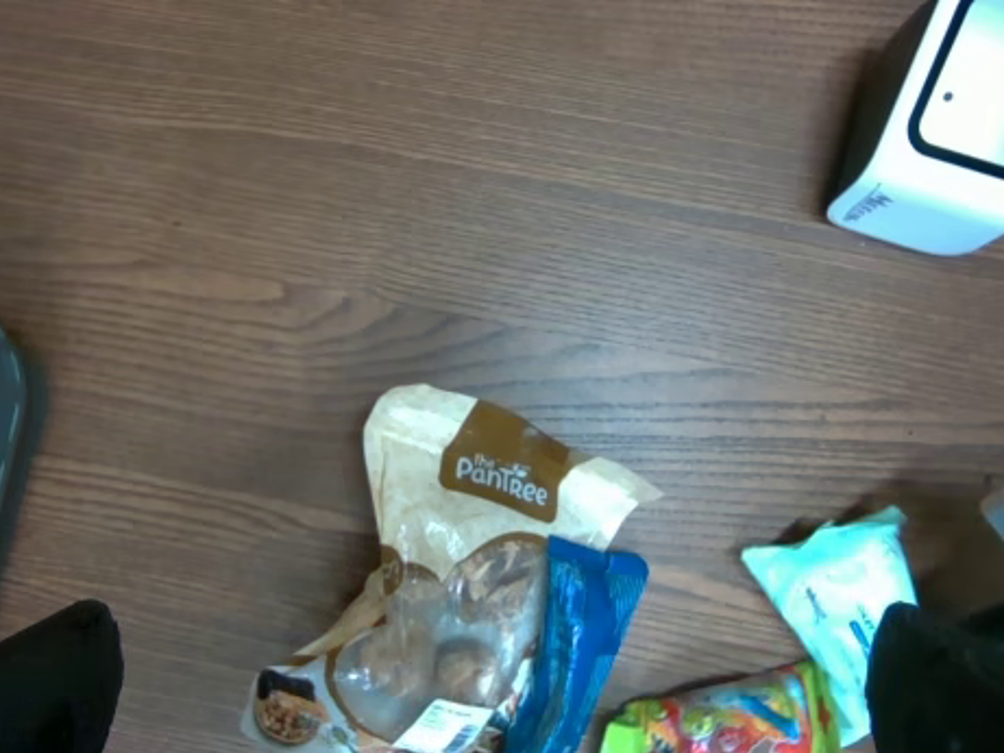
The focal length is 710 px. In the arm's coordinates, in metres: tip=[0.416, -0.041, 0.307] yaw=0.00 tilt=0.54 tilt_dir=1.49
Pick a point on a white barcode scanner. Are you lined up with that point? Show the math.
White barcode scanner: at (987, 72)
Going straight down, the gripper lands at: (454, 505)
Error right in the image ≈ 0.265 m
Error up in the image ≈ 0.220 m
Image right, in the arm's axes = (cos(yaw), sin(yaw)) = (cos(0.00), sin(0.00)) = (1.000, 0.000)
Image up, in the arm's axes = (-sin(yaw), cos(yaw)) = (0.000, 1.000)
Move = error right × image right + error up × image up = 0.265 × (1.000, 0.000) + 0.220 × (0.000, 1.000) = (0.265, 0.220) m
Goal = tip + move = (0.416, -0.041) + (0.265, 0.220) = (0.681, 0.179) m
Length of the move = √(0.265² + 0.220²) = 0.344 m
Lined up (within 0.02 m)? 0.344 ≥ 0.02, so no
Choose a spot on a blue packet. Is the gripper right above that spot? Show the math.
Blue packet: at (595, 577)
Going straight down, the gripper lands at: (454, 505)
Error right in the image ≈ 0.077 m
Error up in the image ≈ -0.039 m
Image right, in the arm's axes = (cos(yaw), sin(yaw)) = (cos(0.00), sin(0.00)) = (1.000, 0.000)
Image up, in the arm's axes = (-sin(yaw), cos(yaw)) = (0.000, 1.000)
Move = error right × image right + error up × image up = 0.077 × (1.000, 0.000) + (-0.039) × (0.000, 1.000) = (0.077, -0.039) m
Goal = tip + move = (0.416, -0.041) + (0.077, -0.039) = (0.493, -0.080) m
Length of the move = √(0.077² + (-0.039)²) = 0.086 m
Lined up (within 0.02 m)? 0.086 ≥ 0.02, so no
